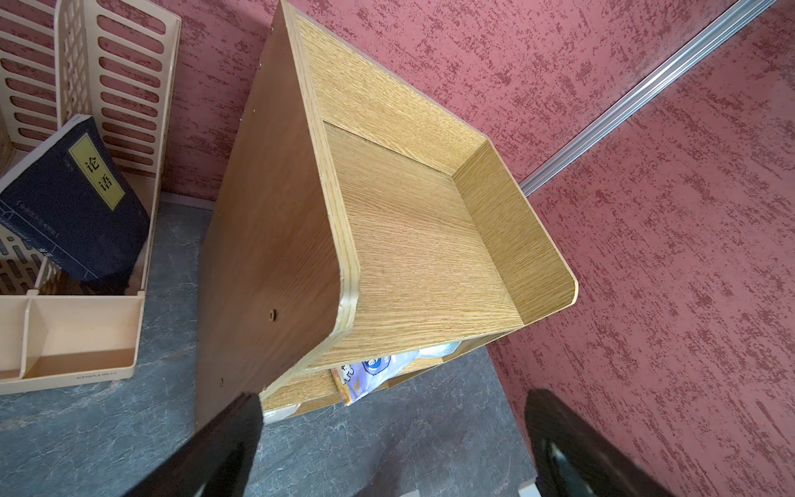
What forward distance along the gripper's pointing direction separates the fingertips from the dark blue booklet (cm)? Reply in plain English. About 22.6 cm along the axis.
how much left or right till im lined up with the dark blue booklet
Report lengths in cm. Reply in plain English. 35.1 cm to the left, roughly.
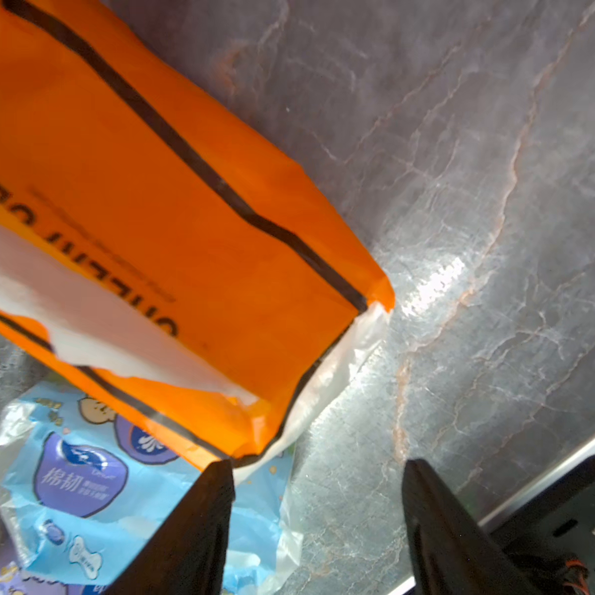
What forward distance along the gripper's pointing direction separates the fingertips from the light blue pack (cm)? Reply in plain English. About 4.8 cm along the axis.
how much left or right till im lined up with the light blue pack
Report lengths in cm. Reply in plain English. 11.6 cm to the left, roughly.
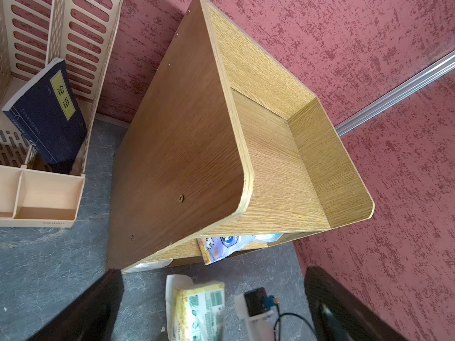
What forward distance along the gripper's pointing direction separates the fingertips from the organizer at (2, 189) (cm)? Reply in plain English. About 20.9 cm along the axis.
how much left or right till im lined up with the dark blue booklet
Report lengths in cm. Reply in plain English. 28.3 cm to the left, roughly.
